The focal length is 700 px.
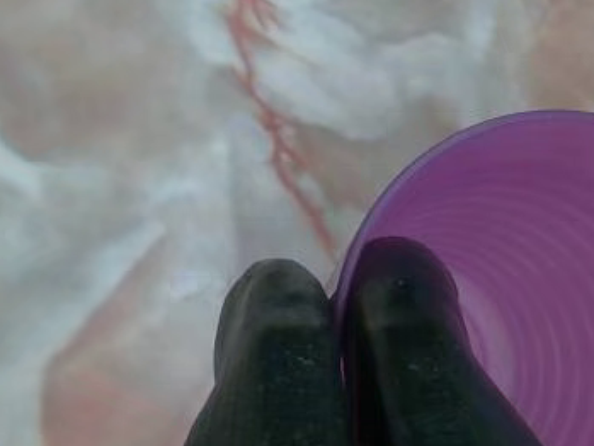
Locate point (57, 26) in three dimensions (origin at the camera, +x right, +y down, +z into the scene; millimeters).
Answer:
(-82, -67, 237)

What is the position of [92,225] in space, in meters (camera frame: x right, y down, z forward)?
(-0.060, 0.001, 0.205)

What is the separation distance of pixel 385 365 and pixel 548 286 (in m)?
0.084

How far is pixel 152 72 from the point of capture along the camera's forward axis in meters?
0.239

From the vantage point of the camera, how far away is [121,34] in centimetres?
24.3

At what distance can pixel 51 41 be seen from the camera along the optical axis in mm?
234

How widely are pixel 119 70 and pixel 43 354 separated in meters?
0.101

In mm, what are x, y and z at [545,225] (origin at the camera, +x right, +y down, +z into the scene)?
(47, 1, 133)

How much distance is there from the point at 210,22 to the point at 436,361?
21.2cm

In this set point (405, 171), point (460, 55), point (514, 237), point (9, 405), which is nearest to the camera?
point (405, 171)

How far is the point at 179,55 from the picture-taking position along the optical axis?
24.6 cm

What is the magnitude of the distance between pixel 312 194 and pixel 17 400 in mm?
110

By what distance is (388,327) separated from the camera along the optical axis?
0.075 m

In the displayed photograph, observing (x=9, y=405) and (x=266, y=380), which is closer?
(x=266, y=380)

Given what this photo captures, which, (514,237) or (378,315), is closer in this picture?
(378,315)

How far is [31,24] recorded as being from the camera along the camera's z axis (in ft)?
0.771

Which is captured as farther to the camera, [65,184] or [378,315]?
[65,184]

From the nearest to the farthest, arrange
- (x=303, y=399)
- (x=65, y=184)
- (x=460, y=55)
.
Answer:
(x=303, y=399) < (x=65, y=184) < (x=460, y=55)

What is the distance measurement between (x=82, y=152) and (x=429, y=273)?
155mm

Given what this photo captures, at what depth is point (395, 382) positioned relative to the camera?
0.068 m

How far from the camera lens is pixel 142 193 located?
0.704ft

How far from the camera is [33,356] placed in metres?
0.182

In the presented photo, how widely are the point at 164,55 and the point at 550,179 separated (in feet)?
0.522
